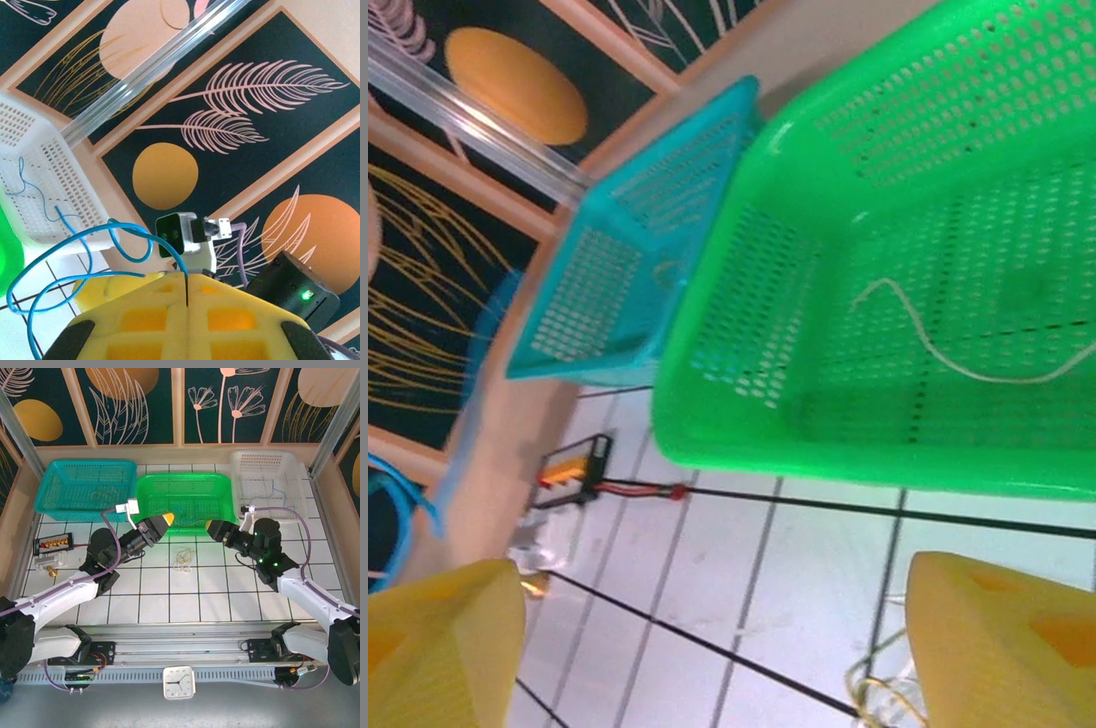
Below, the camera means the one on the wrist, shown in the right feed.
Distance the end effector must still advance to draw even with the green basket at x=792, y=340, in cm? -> roughly 32.9 cm
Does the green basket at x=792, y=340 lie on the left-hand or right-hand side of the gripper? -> right
